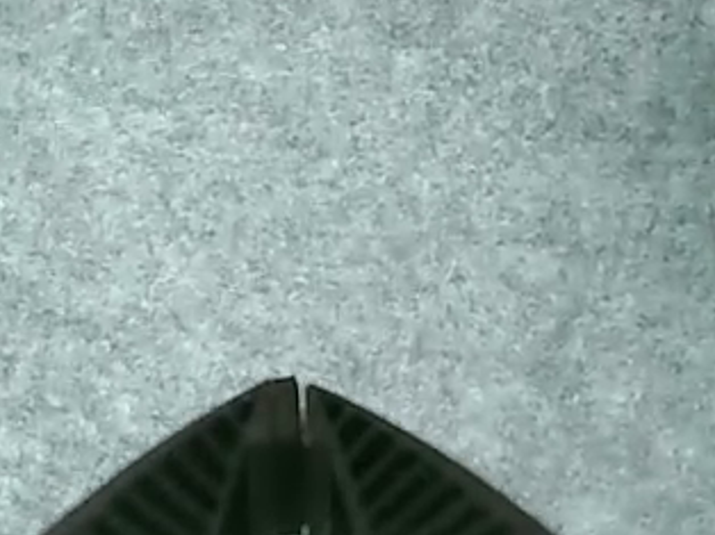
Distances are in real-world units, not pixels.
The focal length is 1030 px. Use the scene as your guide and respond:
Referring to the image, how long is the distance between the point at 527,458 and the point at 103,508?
0.163 meters

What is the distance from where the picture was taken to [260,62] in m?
0.255

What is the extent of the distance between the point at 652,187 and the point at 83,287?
147 mm

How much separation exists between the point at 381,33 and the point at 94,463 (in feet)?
0.446

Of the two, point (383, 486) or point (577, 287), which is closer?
point (383, 486)

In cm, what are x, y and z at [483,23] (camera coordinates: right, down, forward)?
(3.0, -5.8, 24.3)

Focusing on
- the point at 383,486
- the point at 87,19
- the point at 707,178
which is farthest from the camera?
the point at 87,19

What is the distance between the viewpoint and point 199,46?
0.847ft

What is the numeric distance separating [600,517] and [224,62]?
0.145m

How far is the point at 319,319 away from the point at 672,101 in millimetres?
100

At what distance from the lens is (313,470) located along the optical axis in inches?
4.82

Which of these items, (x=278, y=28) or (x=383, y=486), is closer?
(x=383, y=486)

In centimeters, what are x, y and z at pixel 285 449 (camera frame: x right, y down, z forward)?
(-0.8, 2.1, 12.2)

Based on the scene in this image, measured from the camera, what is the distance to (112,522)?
0.104 metres

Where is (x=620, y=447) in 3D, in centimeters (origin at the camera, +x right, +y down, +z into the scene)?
(6.3, 4.3, 24.6)

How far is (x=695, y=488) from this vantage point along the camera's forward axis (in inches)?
9.56

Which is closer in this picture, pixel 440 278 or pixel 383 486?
pixel 383 486

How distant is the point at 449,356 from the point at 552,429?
3.0cm

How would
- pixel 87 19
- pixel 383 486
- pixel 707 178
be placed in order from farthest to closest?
pixel 87 19 > pixel 707 178 > pixel 383 486

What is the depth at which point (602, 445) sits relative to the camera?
248mm

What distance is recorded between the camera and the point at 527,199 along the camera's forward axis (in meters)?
0.245

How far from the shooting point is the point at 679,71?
0.235 meters

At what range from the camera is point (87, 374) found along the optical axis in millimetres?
274
